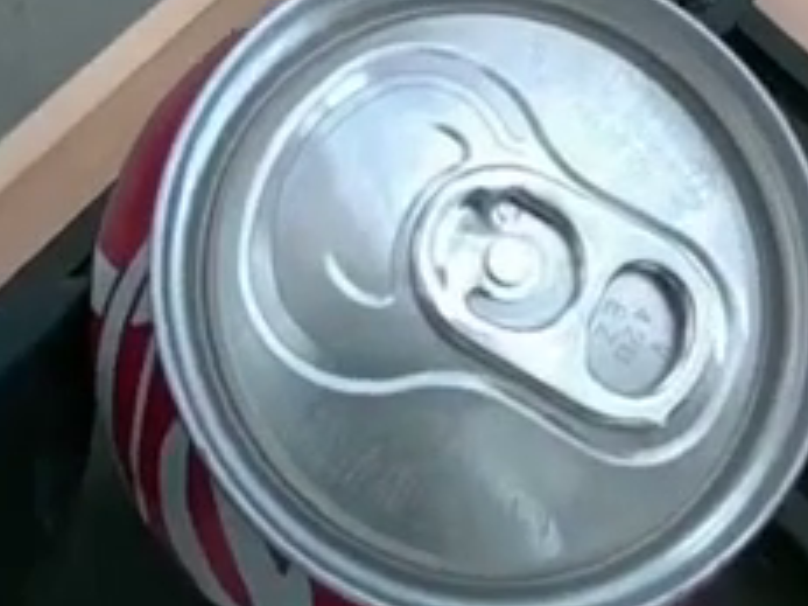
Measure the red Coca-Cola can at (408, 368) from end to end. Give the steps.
True size: about 6.0 cm
Edge pixels: (197, 581), (726, 51)
Size in the image = sqrt((726 - 197)^2 + (581 - 51)^2) = 749 px
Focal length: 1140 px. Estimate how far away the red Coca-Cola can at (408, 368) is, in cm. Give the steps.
Distance = focal length * true size / size in the image = 1140 * 6.0 / 749 = 9.1 cm
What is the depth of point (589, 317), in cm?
8.4
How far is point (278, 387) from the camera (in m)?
0.082
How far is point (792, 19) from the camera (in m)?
0.237
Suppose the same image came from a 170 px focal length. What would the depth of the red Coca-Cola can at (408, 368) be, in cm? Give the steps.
Distance = focal length * true size / size in the image = 170 * 6.0 / 749 = 1.4 cm
